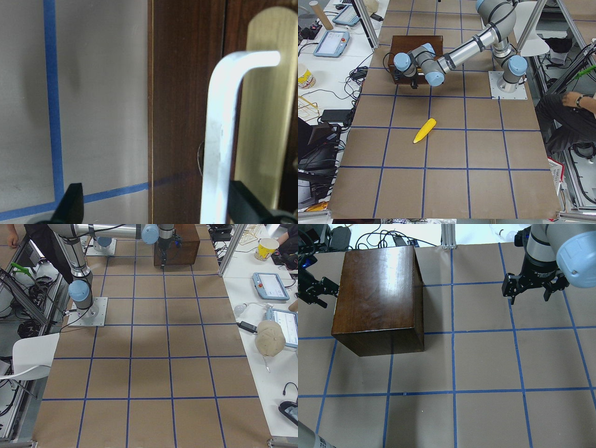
The pale metal handle @ column 221, row 132 is the target. How far do I shift sideways and vertically to align, in centimeters? -> right: 2.9, up: 4.8
